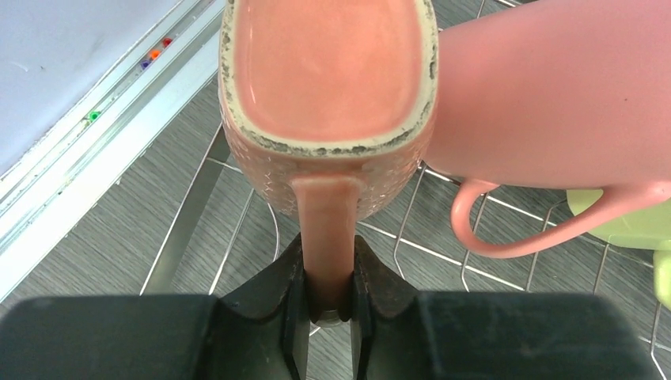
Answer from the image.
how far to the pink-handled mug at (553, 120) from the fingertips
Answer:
9.3 centimetres.
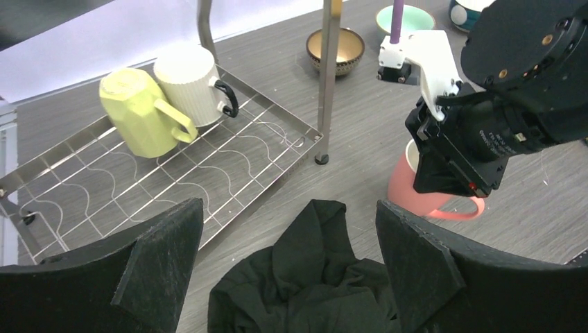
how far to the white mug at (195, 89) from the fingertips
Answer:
33.0 centimetres.
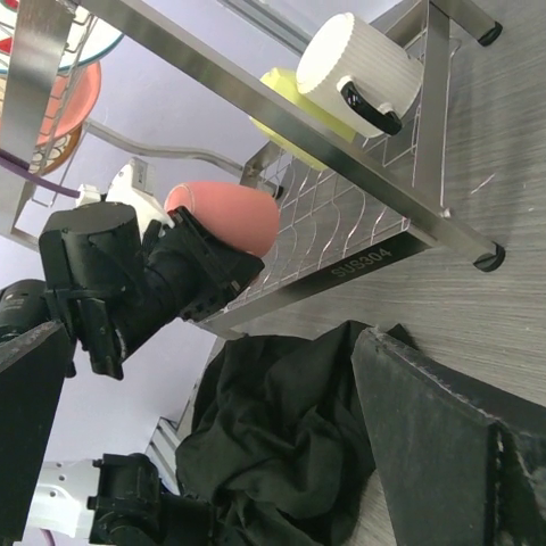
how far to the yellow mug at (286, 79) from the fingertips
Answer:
44.7 centimetres.
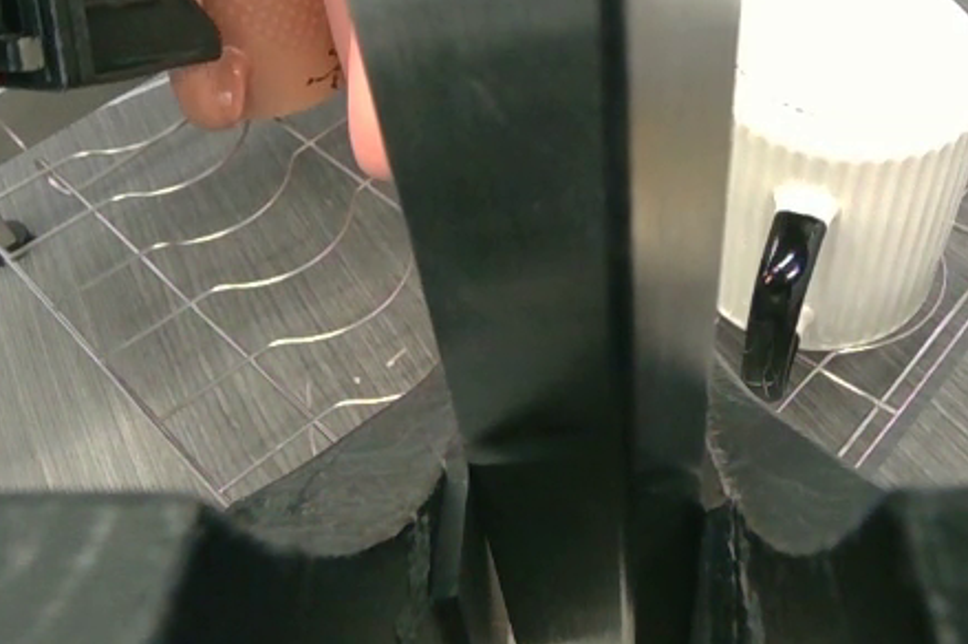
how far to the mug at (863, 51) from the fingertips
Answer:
15.8 centimetres.
